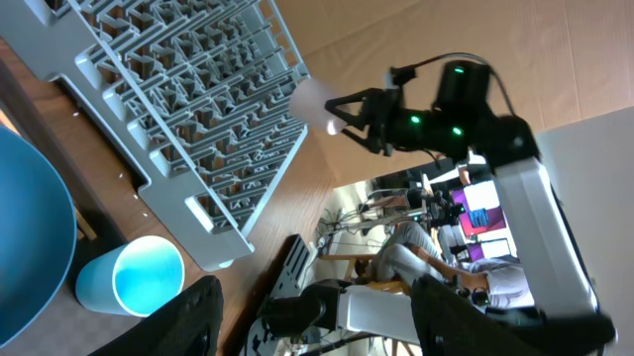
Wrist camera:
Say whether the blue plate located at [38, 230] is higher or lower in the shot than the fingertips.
higher
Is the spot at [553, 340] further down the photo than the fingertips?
yes
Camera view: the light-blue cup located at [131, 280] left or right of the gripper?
left
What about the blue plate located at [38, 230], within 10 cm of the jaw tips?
no
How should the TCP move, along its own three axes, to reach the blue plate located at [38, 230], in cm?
25.9 cm left, 10.1 cm down, 17.1 cm forward
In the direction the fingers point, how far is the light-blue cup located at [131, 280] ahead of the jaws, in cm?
about 19.7 cm
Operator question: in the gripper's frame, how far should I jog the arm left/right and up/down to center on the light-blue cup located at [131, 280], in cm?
20.9 cm left, 18.6 cm down
